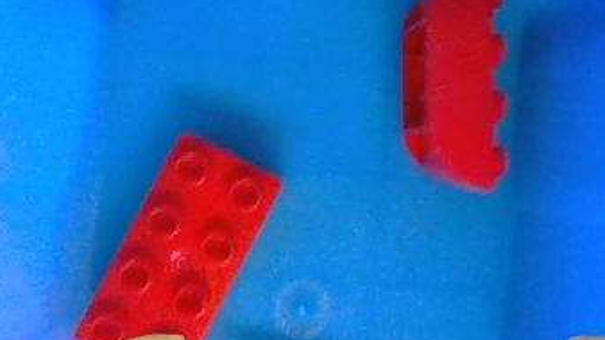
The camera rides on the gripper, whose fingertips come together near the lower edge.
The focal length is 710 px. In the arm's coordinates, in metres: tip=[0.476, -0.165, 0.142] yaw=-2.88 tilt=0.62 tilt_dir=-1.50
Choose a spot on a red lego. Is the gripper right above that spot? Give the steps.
Red lego: at (201, 215)
Where the gripper would land: (321, 241)
Gap right in the picture ~ -0.035 m
Gap up in the picture ~ 0.008 m
Picture right, in the arm's axes = (cos(yaw), sin(yaw)) = (cos(-2.88), sin(-2.88)) = (-0.966, -0.259)
Picture up, in the arm's axes = (-sin(yaw), cos(yaw)) = (0.259, -0.966)
Move = gap right * picture right + gap up * picture up = -0.035 * (-0.966, -0.259) + 0.008 * (0.259, -0.966) = (0.036, 0.001) m
Target = tip + move = (0.476, -0.165) + (0.036, 0.001) = (0.512, -0.164) m
Length of the move = sqrt(0.036**2 + 0.001**2) = 0.036 m
Lined up (within 0.02 m)? 0.036 >= 0.02, so no
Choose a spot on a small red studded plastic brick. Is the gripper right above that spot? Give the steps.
Small red studded plastic brick: at (451, 45)
Where the gripper would land: (321, 241)
Gap right in the picture ~ 0.032 m
Gap up in the picture ~ 0.055 m
Picture right, in the arm's axes = (cos(yaw), sin(yaw)) = (cos(-2.88), sin(-2.88)) = (-0.966, -0.259)
Picture up, in the arm's axes = (-sin(yaw), cos(yaw)) = (0.259, -0.966)
Move = gap right * picture right + gap up * picture up = 0.032 * (-0.966, -0.259) + 0.055 * (0.259, -0.966) = (-0.017, -0.061) m
Target = tip + move = (0.476, -0.165) + (-0.017, -0.061) = (0.459, -0.226) m
Length of the move = sqrt((-0.017)**2 + (-0.061)**2) = 0.063 m
Lined up (within 0.02 m)? 0.063 >= 0.02, so no
